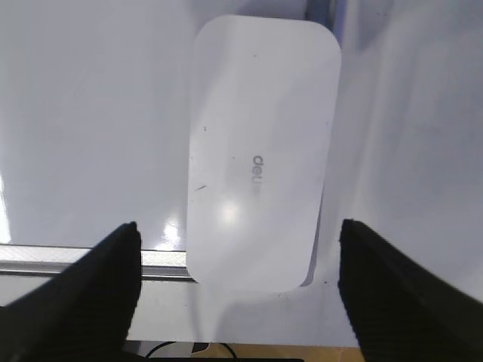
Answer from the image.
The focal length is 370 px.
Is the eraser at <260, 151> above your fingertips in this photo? Yes
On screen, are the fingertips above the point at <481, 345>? Yes
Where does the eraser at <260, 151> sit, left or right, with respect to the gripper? Right
